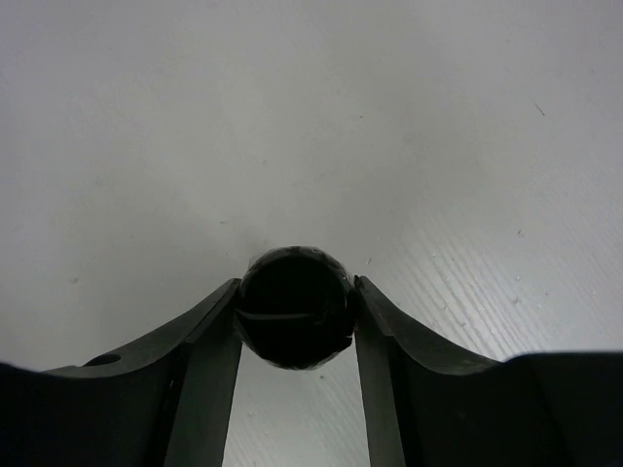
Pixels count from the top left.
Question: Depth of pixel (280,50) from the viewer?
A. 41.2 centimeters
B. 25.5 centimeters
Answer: B

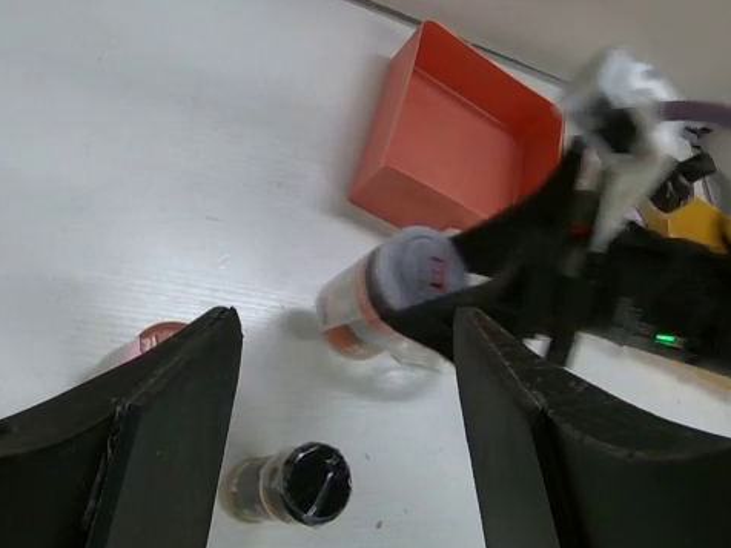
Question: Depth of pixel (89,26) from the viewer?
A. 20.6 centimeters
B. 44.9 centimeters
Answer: B

